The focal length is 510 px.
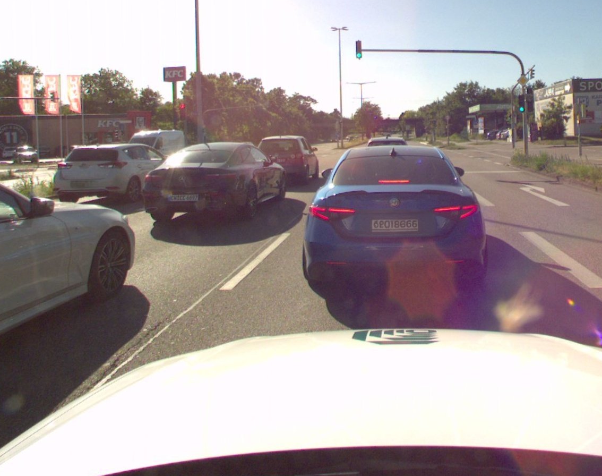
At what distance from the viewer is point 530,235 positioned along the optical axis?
24.5 feet

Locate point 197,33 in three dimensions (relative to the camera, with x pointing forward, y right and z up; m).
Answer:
(25.82, -5.13, 10.19)

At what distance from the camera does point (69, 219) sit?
4865mm

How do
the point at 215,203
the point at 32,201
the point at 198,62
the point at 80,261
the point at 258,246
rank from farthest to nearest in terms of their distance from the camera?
the point at 198,62, the point at 215,203, the point at 258,246, the point at 80,261, the point at 32,201

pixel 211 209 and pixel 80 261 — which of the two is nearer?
pixel 80 261

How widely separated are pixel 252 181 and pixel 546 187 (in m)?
8.68

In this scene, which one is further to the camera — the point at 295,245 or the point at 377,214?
the point at 295,245

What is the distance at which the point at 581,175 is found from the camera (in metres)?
14.2

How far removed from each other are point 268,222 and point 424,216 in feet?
17.1

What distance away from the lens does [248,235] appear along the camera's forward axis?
27.7ft

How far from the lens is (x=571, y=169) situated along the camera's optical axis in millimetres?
16372

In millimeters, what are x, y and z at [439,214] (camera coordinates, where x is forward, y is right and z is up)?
(4601, 1278, 200)

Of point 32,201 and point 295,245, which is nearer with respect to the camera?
point 32,201

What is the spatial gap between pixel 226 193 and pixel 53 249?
185 inches

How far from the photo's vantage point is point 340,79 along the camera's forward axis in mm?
59307

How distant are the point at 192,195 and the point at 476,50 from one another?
18.5m

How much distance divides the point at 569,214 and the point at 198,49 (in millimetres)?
21620

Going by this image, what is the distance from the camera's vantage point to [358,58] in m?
23.3

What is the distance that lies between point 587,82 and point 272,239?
174 ft

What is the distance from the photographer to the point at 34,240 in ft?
14.6

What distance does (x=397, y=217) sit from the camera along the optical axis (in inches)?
184

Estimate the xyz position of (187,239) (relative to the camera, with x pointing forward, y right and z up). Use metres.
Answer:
(8.41, -1.65, 0.02)

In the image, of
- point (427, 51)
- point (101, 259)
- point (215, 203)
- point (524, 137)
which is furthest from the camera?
point (524, 137)
